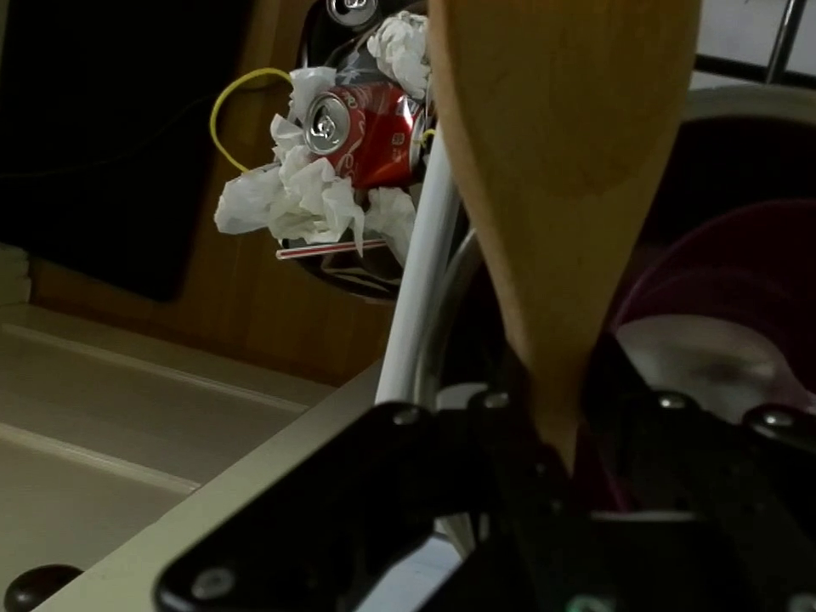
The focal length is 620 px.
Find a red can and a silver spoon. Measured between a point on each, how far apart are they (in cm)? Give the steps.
Red can: at (380, 131), depth ≈ 57.2 cm
Silver spoon: at (711, 358), depth ≈ 19.7 cm
Gap in the image plane ≈ 22.4 cm
Depth gap = 57.2 - 19.7 = 37.5 cm
Distance = √(gap in the image plane² + depth gap²) = √(22.4² + 37.5²) = 43.7 cm
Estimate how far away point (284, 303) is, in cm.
129.4
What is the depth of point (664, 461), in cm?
10.8
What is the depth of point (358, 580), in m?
0.10
